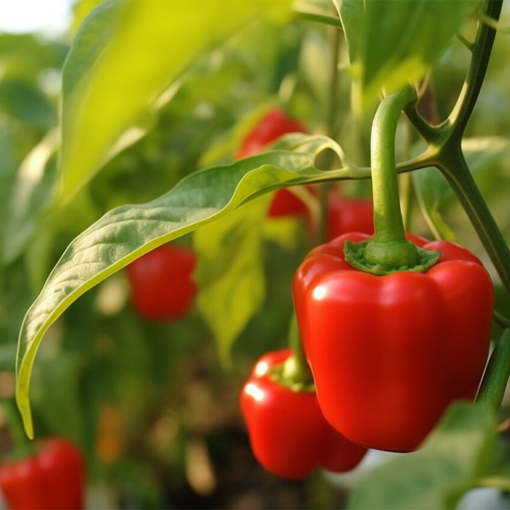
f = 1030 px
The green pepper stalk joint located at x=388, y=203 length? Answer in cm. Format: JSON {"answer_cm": 7.2}
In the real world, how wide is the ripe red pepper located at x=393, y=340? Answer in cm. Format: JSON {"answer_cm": 8.3}
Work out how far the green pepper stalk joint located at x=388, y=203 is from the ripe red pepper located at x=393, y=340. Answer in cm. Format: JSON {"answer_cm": 5.6}
